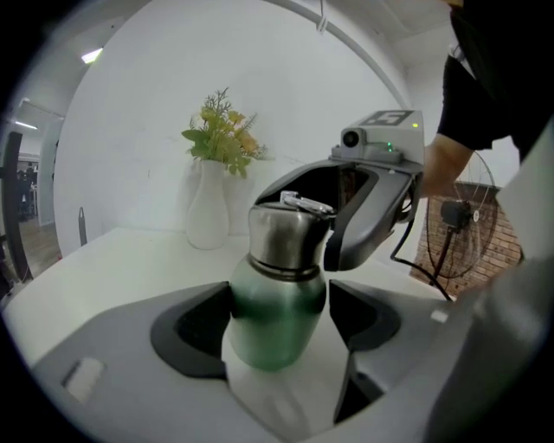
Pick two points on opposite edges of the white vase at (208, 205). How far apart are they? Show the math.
Real size: about 7.8 cm
Edges: (191, 205), (225, 205)
Apparent size = 225 - 191 = 34 px
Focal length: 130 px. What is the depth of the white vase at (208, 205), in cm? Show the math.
Distance from the camera = focal length * real size / apparent size = 130 * 7.8 / 34 = 29.8 cm
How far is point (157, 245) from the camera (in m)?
0.241
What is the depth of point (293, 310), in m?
0.074
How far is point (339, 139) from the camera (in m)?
0.503
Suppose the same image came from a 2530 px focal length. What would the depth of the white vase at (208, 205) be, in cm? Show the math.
Distance from the camera = focal length * real size / apparent size = 2530 * 7.8 / 34 = 580.4 cm
